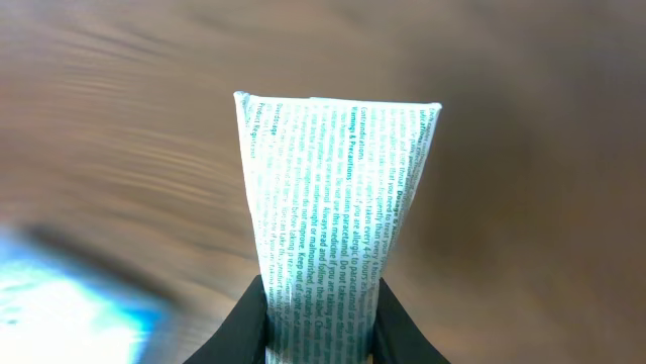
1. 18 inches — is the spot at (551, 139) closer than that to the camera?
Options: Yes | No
Yes
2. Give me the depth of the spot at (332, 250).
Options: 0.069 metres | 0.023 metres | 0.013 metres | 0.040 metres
0.069 metres
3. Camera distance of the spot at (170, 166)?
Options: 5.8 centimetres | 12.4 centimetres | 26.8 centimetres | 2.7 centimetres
26.8 centimetres
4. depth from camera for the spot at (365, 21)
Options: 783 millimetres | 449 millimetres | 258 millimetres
258 millimetres
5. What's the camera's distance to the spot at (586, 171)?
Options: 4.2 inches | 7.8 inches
7.8 inches
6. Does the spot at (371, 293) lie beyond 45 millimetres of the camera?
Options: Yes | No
Yes
